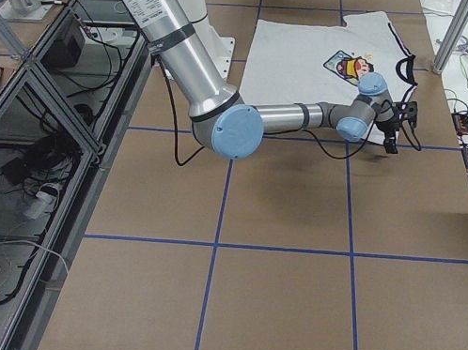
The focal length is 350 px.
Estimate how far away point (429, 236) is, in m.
1.039
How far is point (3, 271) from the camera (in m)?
1.702
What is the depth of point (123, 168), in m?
1.176
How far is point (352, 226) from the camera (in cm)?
105.7
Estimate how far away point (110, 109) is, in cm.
231.3
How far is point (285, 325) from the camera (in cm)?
90.4
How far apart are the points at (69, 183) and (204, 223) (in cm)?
132.2
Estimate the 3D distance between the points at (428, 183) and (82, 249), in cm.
109.1
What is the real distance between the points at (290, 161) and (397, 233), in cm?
40.7
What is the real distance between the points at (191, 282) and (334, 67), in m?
0.990
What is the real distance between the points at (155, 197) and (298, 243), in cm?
47.9
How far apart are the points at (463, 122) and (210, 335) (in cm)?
118.6
